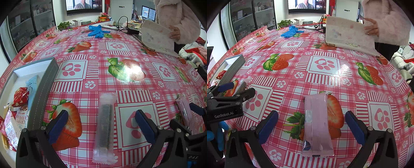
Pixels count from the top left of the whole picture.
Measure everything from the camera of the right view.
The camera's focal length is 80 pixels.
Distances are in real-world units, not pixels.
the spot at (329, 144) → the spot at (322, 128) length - 0.022m
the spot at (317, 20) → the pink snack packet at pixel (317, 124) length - 3.238m
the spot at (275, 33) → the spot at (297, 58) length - 0.454m
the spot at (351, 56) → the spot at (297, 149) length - 0.257m
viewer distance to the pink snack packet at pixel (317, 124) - 0.087m
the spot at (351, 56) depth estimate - 0.207m
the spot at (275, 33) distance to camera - 0.423m
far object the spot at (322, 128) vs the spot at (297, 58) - the spot at (297, 58)
